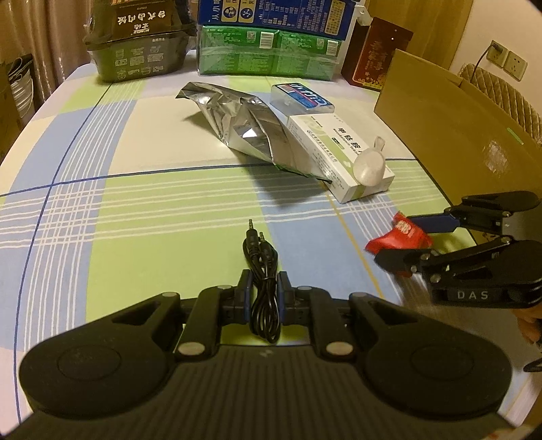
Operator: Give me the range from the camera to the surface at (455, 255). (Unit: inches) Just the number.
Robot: 4.9
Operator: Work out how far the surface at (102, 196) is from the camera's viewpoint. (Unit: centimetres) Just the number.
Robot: 20.0
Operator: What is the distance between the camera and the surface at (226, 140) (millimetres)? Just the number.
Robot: 262
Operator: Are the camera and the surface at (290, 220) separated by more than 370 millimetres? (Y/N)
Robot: N
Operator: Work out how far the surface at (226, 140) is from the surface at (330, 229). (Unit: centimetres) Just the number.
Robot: 14.3
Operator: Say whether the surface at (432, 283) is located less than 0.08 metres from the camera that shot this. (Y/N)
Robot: N
